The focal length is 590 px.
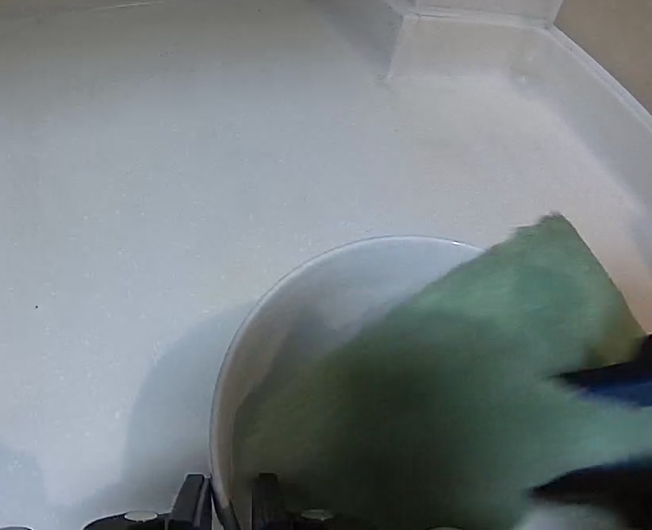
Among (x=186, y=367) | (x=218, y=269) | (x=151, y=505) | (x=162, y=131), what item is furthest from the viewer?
(x=162, y=131)

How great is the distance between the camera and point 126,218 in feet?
0.94

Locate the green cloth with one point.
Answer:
(440, 389)

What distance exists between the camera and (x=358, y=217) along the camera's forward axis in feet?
1.06

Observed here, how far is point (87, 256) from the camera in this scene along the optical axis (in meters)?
0.27

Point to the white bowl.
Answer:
(314, 286)

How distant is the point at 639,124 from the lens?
0.40m

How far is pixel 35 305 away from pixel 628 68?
1.437 feet

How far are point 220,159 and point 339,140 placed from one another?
7.8 cm

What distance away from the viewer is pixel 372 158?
14.20 inches

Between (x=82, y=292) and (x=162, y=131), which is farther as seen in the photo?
(x=162, y=131)

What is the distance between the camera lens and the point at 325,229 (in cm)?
31.2

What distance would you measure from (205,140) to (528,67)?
302 millimetres

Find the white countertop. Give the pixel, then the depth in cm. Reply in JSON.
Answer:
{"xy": [93, 174], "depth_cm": 30.3}

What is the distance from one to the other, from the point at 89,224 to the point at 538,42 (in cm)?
38.9

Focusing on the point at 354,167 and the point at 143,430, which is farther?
the point at 354,167

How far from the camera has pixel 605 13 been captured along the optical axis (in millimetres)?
413

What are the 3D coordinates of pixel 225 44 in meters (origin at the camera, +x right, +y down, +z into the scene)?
(-0.069, -0.165, 0.417)

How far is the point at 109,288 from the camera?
25.8 cm

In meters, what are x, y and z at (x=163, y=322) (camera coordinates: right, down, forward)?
(-0.070, 0.024, 0.253)
